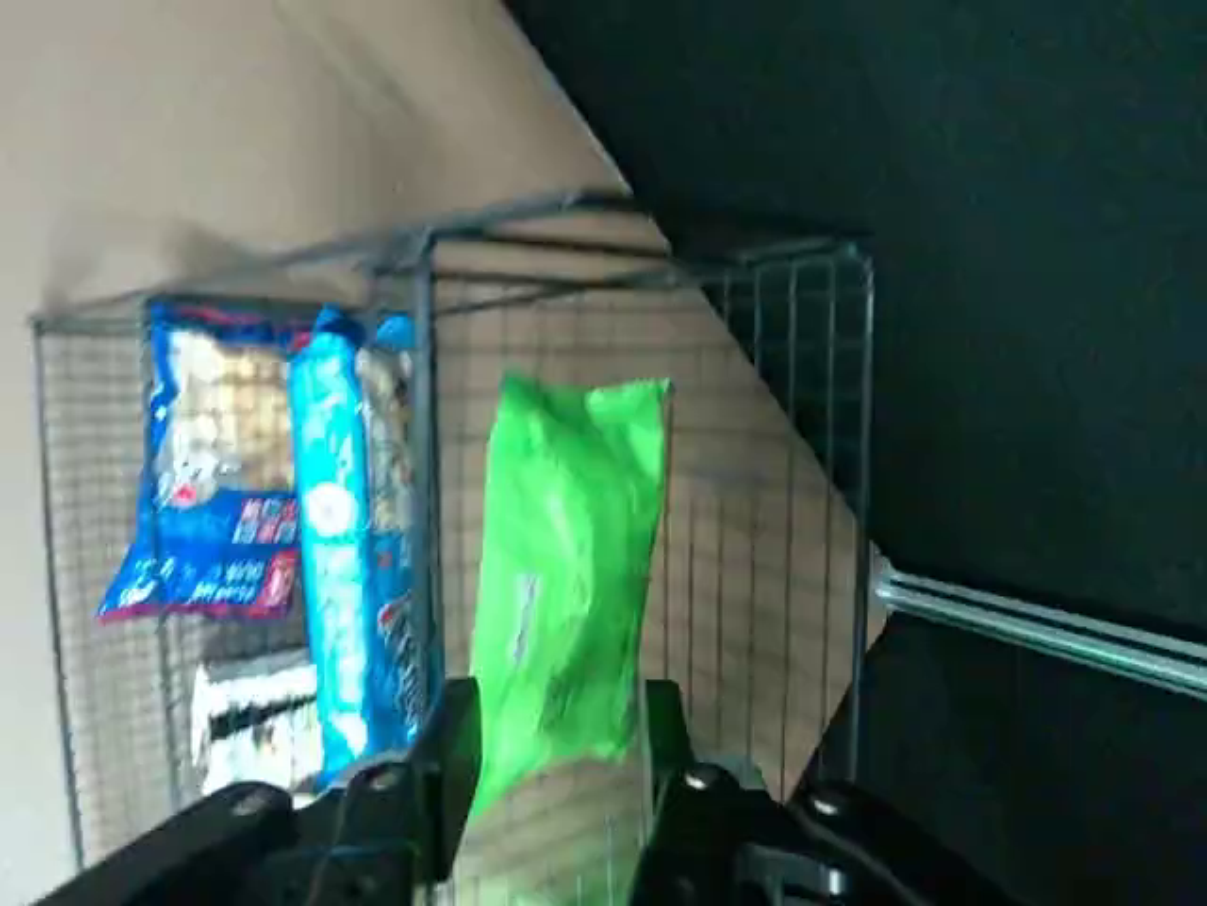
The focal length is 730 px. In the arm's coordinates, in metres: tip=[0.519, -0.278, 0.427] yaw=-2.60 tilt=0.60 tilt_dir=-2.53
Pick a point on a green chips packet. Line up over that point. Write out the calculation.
Green chips packet: pixel (568, 578)
Where the gripper would land: (470, 647)
Gap right in the picture ≈ 0.018 m
Gap up in the picture ≈ 0.021 m
Picture right, in the arm's axes = (cos(yaw), sin(yaw)) = (cos(-2.60), sin(-2.60)) = (-0.857, -0.516)
Picture up, in the arm's axes = (-sin(yaw), cos(yaw)) = (0.516, -0.857)
Move = gap right · picture right + gap up · picture up = 0.018 · (-0.857, -0.516) + 0.021 · (0.516, -0.857) = (-0.005, -0.027) m
Target = tip + move = (0.519, -0.278) + (-0.005, -0.027) = (0.514, -0.305) m
Length of the move = √((-0.005)² + (-0.027)²) = 0.027 m
Lined up before the move (within 0.02 m)? 0.027 ≥ 0.02, so no
